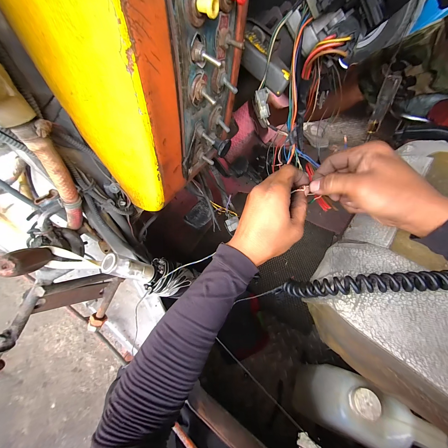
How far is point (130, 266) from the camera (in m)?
0.317
